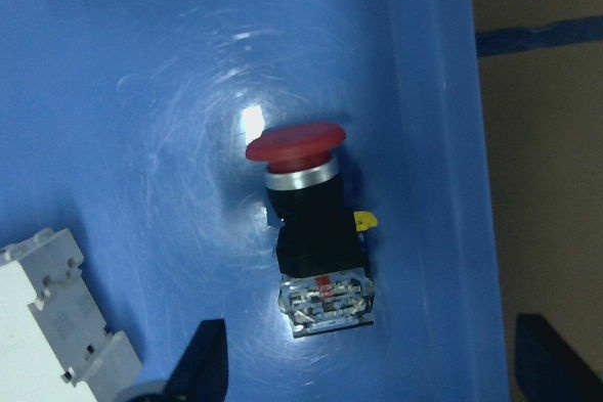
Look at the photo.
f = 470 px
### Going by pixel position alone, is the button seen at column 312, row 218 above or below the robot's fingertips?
Above

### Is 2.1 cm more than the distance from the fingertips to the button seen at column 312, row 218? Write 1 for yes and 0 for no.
0

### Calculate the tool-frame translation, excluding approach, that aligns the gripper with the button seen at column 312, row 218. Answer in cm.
Left: 1.9 cm, then up: 3.2 cm

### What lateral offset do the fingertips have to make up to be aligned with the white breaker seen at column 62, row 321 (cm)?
Left: 12.0 cm

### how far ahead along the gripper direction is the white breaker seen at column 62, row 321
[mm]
Roughly 27 mm

